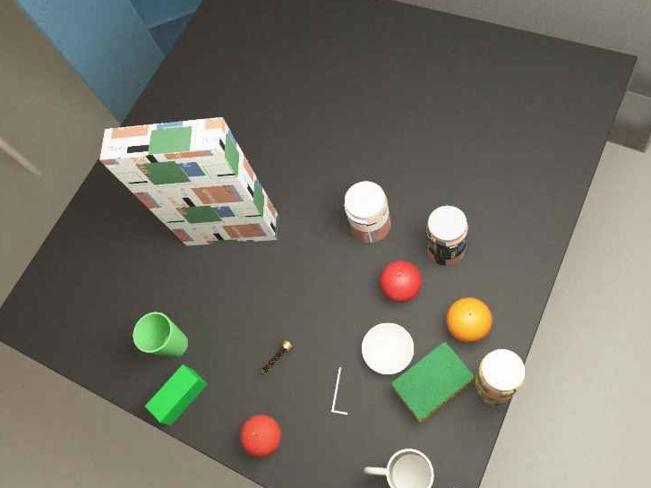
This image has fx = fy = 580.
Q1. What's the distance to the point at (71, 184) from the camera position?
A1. ~2.129 metres

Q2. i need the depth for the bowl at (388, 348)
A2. ~0.978 metres

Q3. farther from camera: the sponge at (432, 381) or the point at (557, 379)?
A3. the point at (557, 379)

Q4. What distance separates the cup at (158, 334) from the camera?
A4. ~1.033 metres

